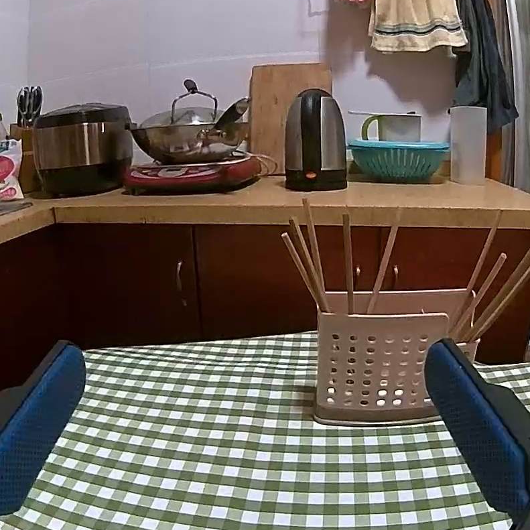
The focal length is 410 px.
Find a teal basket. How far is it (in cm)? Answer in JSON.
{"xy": [384, 161], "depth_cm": 100.1}
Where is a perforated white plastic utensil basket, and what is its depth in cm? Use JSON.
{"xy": [370, 358], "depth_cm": 40.7}
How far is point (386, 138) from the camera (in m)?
1.06
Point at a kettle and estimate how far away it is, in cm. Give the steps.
Position in the image: (314, 146)
Endpoints: (285, 139), (344, 139)
Span in pixels = 344 - 285 = 59 px
Physical span: about 13.8 cm
Depth = focal length * physical span / span in pixels = 410 * 13.8 / 59 = 95.9 cm
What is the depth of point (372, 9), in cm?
112.9
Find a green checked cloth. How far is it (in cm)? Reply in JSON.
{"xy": [191, 521], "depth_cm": 30.2}
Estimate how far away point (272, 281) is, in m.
0.82
